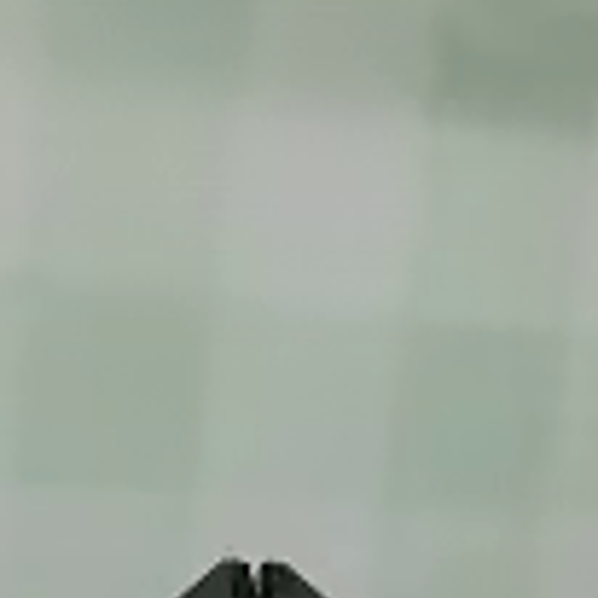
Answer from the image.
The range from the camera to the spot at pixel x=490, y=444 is 30 cm.
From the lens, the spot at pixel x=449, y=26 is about 29 cm away.
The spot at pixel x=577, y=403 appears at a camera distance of 31 cm.
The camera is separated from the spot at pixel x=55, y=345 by 27 cm.
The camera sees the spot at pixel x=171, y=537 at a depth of 28 cm.
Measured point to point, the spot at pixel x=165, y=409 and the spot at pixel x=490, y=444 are 7 cm apart.
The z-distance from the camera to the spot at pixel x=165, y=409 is 28 cm.
